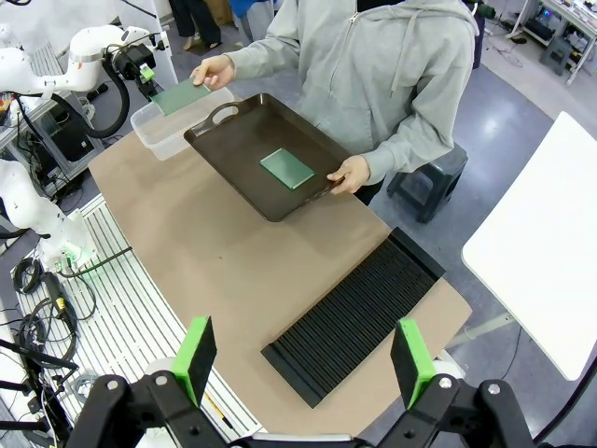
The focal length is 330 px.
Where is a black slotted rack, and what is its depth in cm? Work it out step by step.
Position in the image: (354, 313)
Endpoints: (331, 289), (380, 342)
Size in pixels = sqrt((380 - 331)^2 + (342 - 289)^2) = 72 px
Actual size ≈ 17.8 cm
Depth = focal length * actual size / size in pixels = 330 * 17.8 / 72 = 81.6 cm
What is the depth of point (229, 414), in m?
0.81
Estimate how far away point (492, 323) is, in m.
1.04
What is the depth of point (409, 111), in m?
0.81
